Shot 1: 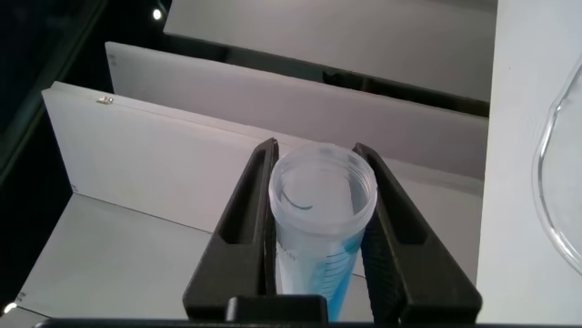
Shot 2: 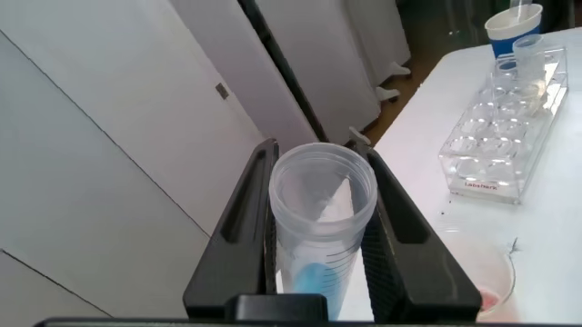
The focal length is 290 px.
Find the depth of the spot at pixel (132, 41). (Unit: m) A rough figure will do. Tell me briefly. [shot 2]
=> I'd estimate 0.8m.
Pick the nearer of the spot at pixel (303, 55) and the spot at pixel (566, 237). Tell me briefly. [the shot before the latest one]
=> the spot at pixel (566, 237)
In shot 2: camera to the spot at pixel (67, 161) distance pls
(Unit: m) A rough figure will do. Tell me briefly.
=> It's roughly 0.9m from the lens.
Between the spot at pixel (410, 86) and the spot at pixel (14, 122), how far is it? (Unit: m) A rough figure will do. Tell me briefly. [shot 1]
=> approx 3.4m
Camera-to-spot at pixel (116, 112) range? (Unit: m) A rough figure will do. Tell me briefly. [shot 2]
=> About 0.9m.
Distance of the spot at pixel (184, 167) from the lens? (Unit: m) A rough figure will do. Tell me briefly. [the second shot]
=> Around 1.0m.
